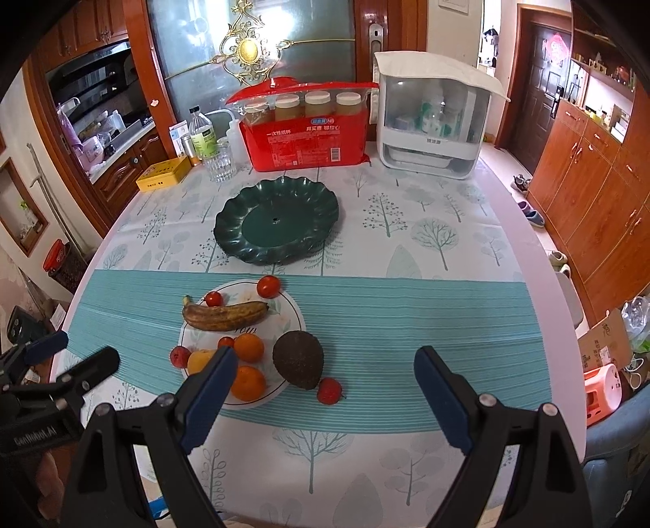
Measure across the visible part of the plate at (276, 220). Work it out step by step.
Real size ≈ 24.1 cm
Edge pixels: (215, 240), (337, 199)
Size in the image = √((337 − 215)² + (240 − 199)²) = 129 px
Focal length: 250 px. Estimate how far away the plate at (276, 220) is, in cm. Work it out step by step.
Depth = focal length × real size / size in the image = 250 × 24.1 / 129 = 46.7 cm
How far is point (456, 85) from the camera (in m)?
0.349
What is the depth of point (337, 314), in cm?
35.2
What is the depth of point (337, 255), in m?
0.413
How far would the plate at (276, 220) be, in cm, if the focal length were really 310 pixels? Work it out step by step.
Depth = focal length × real size / size in the image = 310 × 24.1 / 129 = 57.9 cm
